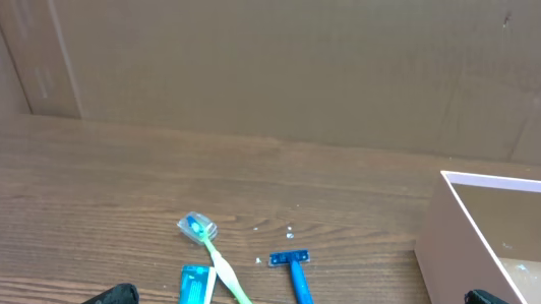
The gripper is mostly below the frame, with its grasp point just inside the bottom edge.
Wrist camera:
Prompt: Along the approach direction, how far is the toothbrush at pixel column 198, row 229 past the fingertips (centimeters)? Round it. Answer in JSON.
Response: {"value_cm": 22}

Prompt: Looking at this frame, should the TCP go left to align with the toothbrush at pixel column 198, row 229? Answer in JSON.
Response: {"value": true}

Prompt: I want to know the distance between the gripper fingertips and the teal printed toothpaste tube at pixel column 198, row 275. Give it in centimeters. Round it. Answer in JSON.
Response: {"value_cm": 23}

